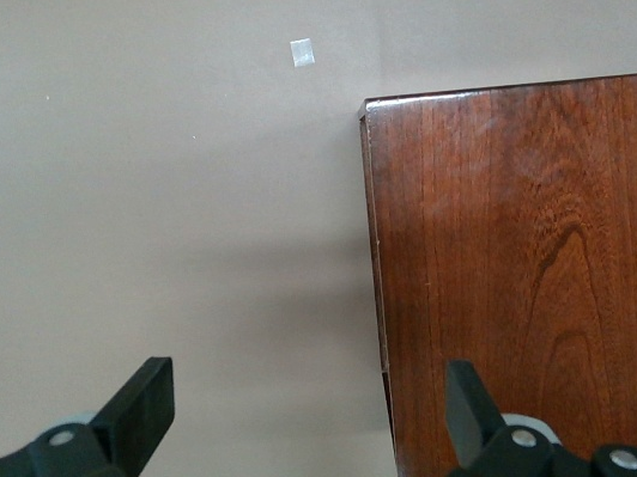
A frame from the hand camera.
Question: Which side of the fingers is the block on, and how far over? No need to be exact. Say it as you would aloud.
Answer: Right: six inches

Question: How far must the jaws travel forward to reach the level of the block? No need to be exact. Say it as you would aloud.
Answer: Eight inches

